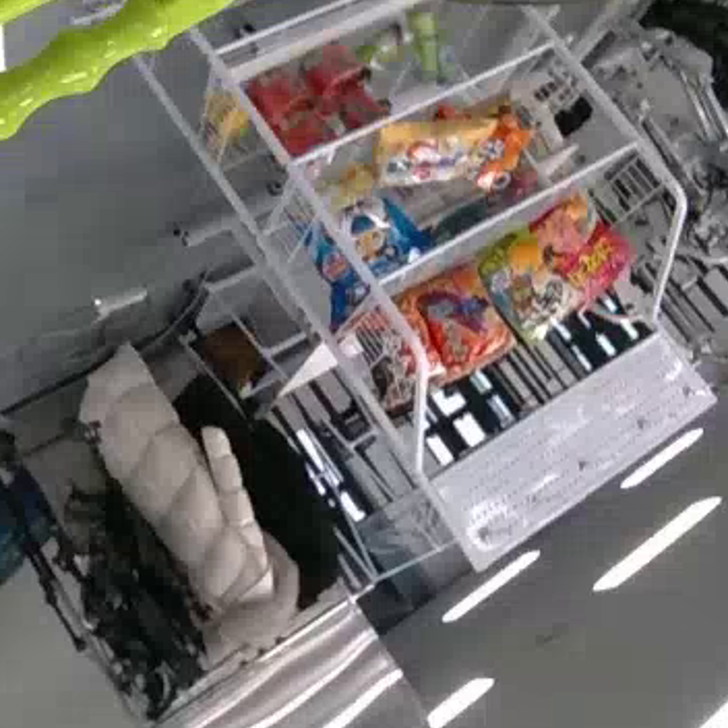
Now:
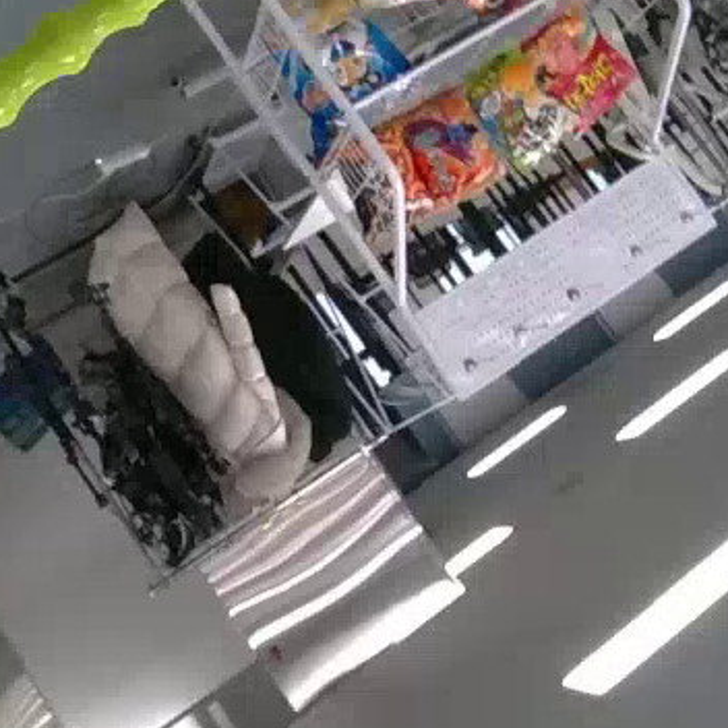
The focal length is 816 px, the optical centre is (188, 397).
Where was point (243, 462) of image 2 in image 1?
[227, 608]
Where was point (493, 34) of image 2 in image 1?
[508, 217]
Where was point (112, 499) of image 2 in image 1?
[91, 643]
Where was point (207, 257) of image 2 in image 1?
[197, 398]
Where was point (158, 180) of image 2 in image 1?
[152, 322]
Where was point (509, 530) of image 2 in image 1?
[491, 683]
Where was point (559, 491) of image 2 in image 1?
[540, 641]
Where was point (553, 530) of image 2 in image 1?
[536, 684]
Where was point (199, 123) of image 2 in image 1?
[196, 268]
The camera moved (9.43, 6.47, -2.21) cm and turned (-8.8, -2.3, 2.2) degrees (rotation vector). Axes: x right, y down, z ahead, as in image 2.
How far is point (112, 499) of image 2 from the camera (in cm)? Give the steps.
In image 1: (91, 643)
Lens distortion: small
With the camera's turn undone = (91, 643) rotated by (8.8, 2.3, -2.2) degrees = (134, 513)
Disparity in x = 134 − 112 = 22 px
Pixels from centre = 134 − 188 = -54 px
Depth = (focal length × move right − pixels from centre × move ahead) ÷ disparity = (816 × 9.43 − (-54) × (-2.21)) ÷ 22 = (7694.88 − 119.34) ÷ 22 = 7575.54 ÷ 22 = 344.3 cm
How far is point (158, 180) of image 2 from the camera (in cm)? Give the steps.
In image 1: (152, 322)
Lens distortion: small
With the camera's turn undone = (152, 322) rotated by (8.8, 2.3, -2.2) degrees = (179, 194)
Disparity in x = 179 − 158 = 21 px
Pixels from centre = 179 − 188 = -9 px
Depth = (focal length × move right − pixels from centre × move ahead) ÷ disparity = (816 × 9.43 − (-9) × (-2.21)) ÷ 21 = (7694.88 − 19.89) ÷ 21 = 7674.99 ÷ 21 = 365.5 cm
